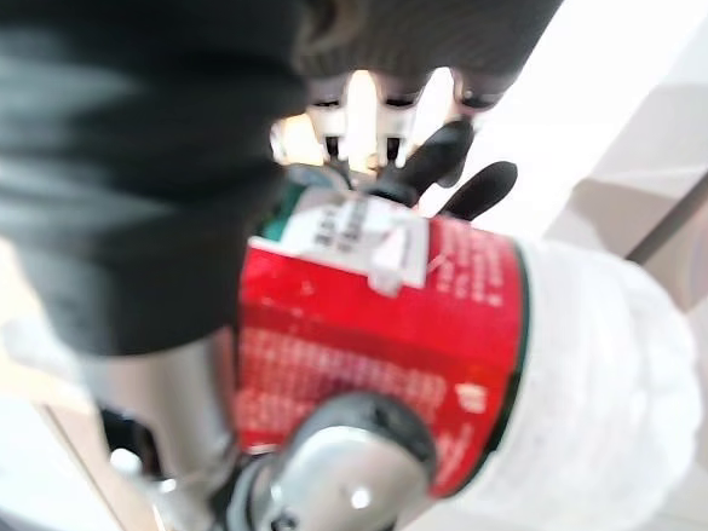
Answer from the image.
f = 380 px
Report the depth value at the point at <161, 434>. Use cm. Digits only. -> 6.8
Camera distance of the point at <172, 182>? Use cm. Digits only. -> 5.0
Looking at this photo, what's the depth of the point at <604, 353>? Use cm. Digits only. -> 9.4
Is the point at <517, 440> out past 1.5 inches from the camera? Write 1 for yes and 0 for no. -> 1
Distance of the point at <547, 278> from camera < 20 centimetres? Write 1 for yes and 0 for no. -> 1
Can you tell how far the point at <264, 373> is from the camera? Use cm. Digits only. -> 8.9
